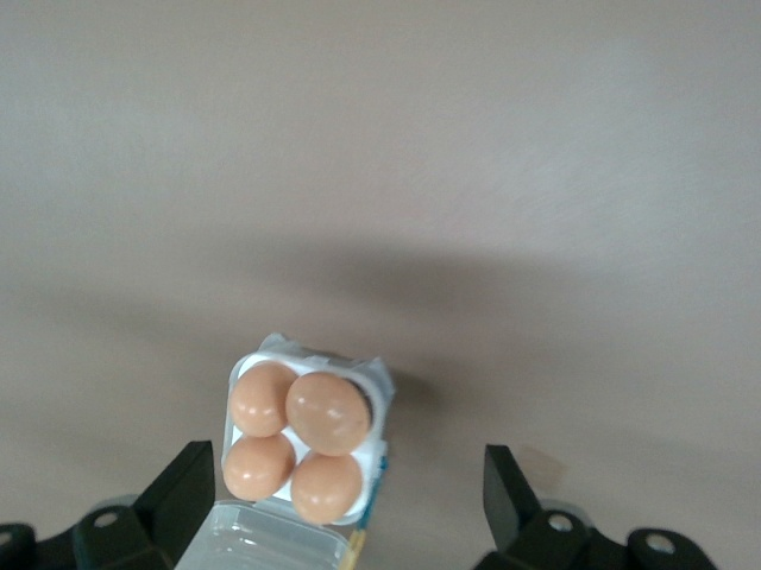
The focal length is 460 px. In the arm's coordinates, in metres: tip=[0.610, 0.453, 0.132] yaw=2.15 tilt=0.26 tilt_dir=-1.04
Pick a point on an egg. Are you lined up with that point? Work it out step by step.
Egg: at (259, 463)
Going straight down, the gripper lands at: (418, 358)
Gap right in the picture ≈ -0.082 m
Gap up in the picture ≈ -0.052 m
Picture right, in the arm's axes = (cos(yaw), sin(yaw)) = (cos(2.15), sin(2.15)) = (-0.547, 0.837)
Picture up, in the arm's axes = (-sin(yaw), cos(yaw)) = (-0.837, -0.547)
Move = gap right × picture right + gap up × picture up = -0.082 × (-0.547, 0.837) + (-0.052) × (-0.837, -0.547) = (0.088, -0.040) m
New position = tip + move = (0.610, 0.453) + (0.088, -0.040) = (0.698, 0.413) m
Length of the move = √(0.088² + (-0.040)²) = 0.097 m
Lined up (within 0.02 m)? 0.097 ≥ 0.02, so no
